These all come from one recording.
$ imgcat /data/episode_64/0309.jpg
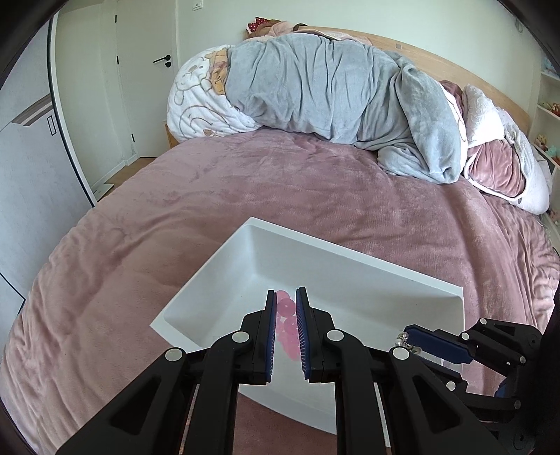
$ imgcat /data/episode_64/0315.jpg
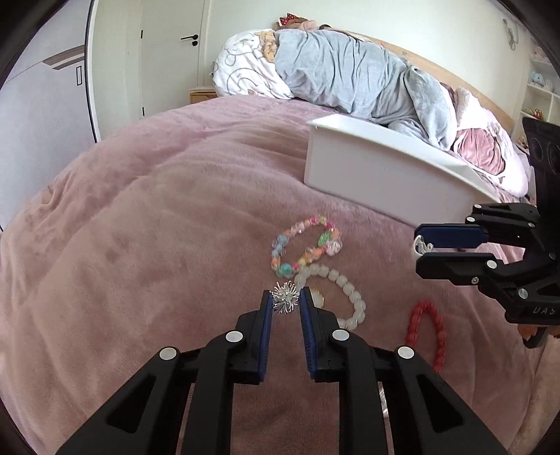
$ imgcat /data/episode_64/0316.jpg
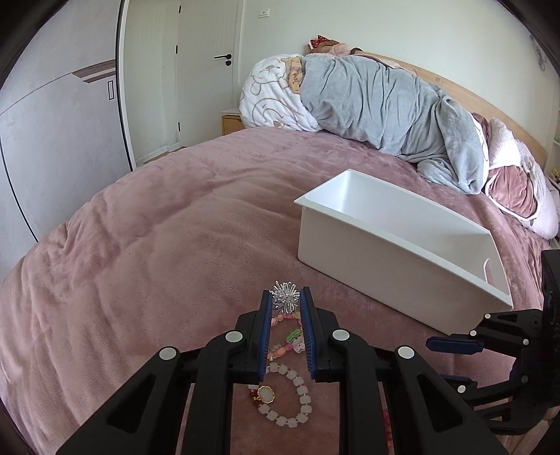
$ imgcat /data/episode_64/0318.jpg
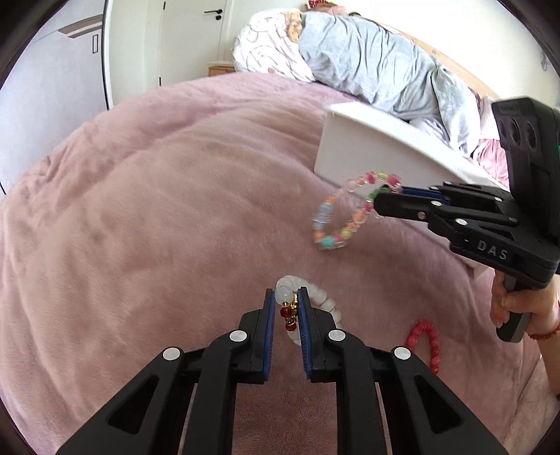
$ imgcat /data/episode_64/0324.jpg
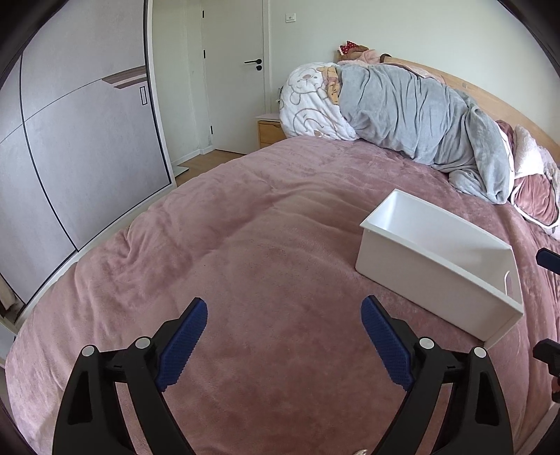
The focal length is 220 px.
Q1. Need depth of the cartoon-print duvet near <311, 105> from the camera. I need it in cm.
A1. 75.1 cm

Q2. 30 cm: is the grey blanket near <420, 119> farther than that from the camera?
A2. yes

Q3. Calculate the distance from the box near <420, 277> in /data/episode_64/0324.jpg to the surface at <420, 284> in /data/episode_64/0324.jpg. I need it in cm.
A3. 1.4 cm

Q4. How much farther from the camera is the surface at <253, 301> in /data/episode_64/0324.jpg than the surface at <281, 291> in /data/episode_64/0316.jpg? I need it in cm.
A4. 15.6 cm

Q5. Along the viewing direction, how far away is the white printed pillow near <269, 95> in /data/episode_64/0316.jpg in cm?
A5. 71.3 cm

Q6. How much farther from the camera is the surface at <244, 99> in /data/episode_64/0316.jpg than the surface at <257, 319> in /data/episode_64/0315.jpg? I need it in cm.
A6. 66.3 cm

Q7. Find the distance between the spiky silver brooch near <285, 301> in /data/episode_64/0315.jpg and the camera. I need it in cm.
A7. 12.3 cm

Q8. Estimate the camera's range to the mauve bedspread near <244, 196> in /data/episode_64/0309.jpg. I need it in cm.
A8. 45.3 cm

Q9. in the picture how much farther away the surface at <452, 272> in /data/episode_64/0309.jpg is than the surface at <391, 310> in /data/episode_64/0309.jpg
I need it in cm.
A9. 4.9 cm

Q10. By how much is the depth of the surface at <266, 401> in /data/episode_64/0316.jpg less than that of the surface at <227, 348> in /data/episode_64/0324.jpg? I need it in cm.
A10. 7.3 cm

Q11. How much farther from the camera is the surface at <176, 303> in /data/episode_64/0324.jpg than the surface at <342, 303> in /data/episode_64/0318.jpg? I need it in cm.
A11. 10.2 cm

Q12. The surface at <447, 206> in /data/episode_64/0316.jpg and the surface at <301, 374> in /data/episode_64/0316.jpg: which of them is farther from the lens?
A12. the surface at <447, 206> in /data/episode_64/0316.jpg

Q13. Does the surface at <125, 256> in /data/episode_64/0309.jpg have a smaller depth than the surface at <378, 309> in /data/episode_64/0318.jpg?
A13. no

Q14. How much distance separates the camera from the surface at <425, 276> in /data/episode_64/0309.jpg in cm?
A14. 20.3 cm

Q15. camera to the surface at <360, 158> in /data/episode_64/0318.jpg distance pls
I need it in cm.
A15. 23.1 cm

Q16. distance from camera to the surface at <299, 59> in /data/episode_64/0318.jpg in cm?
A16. 61.1 cm

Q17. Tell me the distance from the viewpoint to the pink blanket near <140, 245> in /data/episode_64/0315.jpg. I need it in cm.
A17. 17.2 cm

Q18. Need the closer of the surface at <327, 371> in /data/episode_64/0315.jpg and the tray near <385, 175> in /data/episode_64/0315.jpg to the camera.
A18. the surface at <327, 371> in /data/episode_64/0315.jpg

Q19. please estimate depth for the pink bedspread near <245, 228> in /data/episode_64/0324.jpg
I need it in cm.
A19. 39.3 cm

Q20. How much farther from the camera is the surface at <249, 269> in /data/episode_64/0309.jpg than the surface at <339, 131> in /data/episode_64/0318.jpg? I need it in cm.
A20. 9.4 cm

